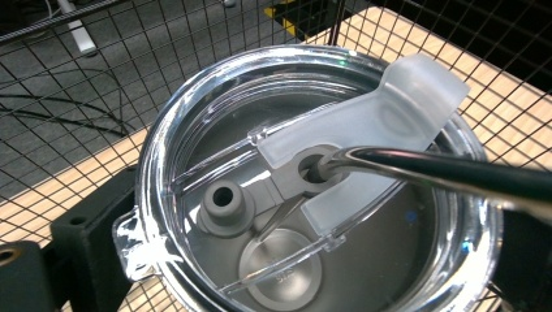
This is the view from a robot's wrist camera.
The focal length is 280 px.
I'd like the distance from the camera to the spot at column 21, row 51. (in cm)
~132.3 centimeters
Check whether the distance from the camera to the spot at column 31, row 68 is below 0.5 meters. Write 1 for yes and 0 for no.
0
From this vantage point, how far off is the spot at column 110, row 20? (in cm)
~150.3 centimeters
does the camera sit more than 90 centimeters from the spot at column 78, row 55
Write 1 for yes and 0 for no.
1
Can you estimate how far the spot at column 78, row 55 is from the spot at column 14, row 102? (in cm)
~32.9 centimeters
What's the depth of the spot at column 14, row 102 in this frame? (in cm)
~116.7 centimeters
